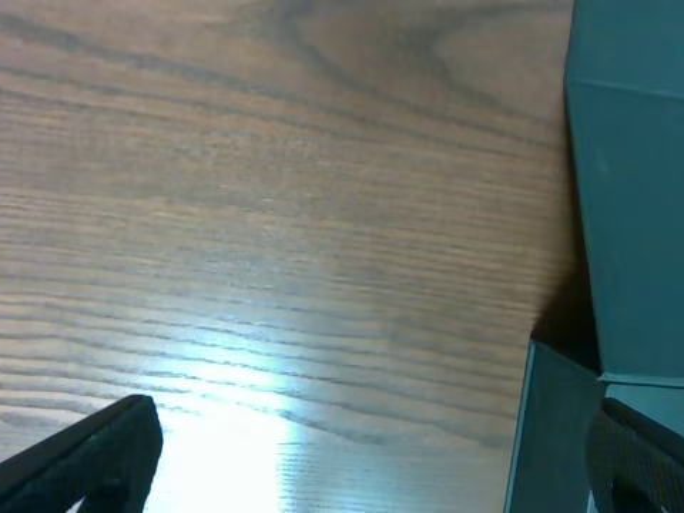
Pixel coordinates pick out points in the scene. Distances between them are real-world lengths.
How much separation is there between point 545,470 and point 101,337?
0.907ft

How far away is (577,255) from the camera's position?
291 mm

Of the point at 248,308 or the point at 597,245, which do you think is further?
the point at 248,308

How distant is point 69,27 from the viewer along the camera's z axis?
0.890 ft

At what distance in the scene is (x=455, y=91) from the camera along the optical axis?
280 mm

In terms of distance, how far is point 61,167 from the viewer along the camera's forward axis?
27.8 cm

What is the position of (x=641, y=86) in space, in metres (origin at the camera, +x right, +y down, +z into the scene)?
(0.191, -0.109, 0.282)

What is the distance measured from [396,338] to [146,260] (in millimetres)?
161

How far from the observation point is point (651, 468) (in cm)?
7.1

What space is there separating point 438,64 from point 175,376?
9.86 inches

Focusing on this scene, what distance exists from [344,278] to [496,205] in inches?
4.18

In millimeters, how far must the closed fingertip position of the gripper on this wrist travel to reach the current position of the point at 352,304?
195

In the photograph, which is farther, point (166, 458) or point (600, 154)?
point (166, 458)

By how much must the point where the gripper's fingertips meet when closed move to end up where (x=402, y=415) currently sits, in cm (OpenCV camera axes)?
(3.5, 6.9, 20.3)

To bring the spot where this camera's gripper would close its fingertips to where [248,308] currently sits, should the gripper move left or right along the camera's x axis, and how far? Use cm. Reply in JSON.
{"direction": "left", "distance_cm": 6.1}

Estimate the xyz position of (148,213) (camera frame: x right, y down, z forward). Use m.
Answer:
(-0.115, -0.026, 0.282)

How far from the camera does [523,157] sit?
11.21 inches

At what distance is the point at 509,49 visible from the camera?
27.8 cm

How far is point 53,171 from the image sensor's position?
278 millimetres

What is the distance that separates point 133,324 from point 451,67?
9.80 inches

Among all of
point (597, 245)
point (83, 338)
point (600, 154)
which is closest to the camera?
point (597, 245)

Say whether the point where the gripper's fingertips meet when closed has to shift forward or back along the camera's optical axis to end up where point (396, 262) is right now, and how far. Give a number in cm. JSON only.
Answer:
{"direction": "forward", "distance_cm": 19.4}

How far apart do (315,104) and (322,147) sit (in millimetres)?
26

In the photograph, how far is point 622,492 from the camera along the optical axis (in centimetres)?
8.0

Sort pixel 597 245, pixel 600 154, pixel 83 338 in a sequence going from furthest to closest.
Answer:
pixel 83 338 > pixel 600 154 > pixel 597 245

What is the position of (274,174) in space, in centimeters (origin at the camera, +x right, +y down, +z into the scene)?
(-4.0, -4.9, 28.2)
